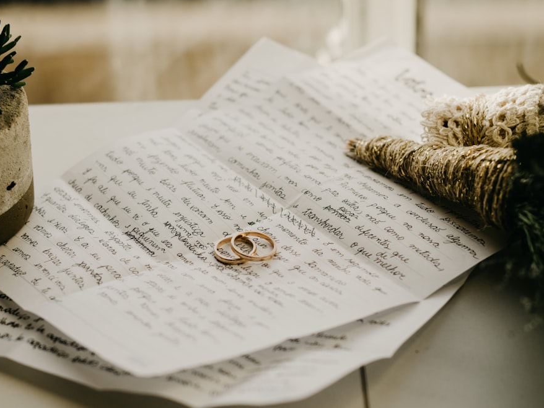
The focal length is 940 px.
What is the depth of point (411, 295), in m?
0.40
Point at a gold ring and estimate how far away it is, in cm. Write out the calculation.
Location: (252, 253)
Opposite edges: (230, 241), (276, 251)
Apparent span = sqrt((276 - 230)**2 + (251 - 241)**2) = 47 px
Physical span ~ 2.1 cm
Depth = focal length * physical span / apparent span = 940 * 2.1 / 47 = 42.0 cm
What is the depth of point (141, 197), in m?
0.46
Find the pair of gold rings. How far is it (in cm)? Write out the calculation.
Location: (239, 252)
Opposite edges: (214, 250), (275, 245)
Apparent span = sqrt((275 - 214)**2 + (250 - 245)**2) = 61 px
Physical span ~ 2.8 cm
Depth = focal length * physical span / apparent span = 940 * 2.8 / 61 = 43.1 cm
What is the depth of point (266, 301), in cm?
39.4
